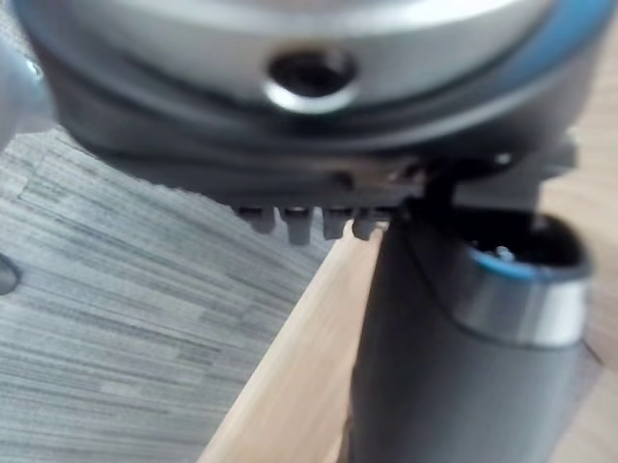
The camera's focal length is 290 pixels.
[request] Relative to the camera, is the spot at column 435, row 387 nearer than the spot at column 228, row 329? Reply YES or NO.
[reply] YES
[request] Give the depth of the spot at column 412, row 187 relative to the camera.
[reply] 0.063 m from the camera.
[request] How far does the camera sit from the spot at column 85, row 312?
[reply] Maybe 0.592 m.
[request] Tell me the distance from the viewpoint to the spot at column 294, row 196.
[reply] It's roughly 0.072 m from the lens.
[request] Determine whether the spot at column 369, row 444 is positioned at a distance of less than 0.04 m from the camera. Reply YES or NO.
[reply] NO
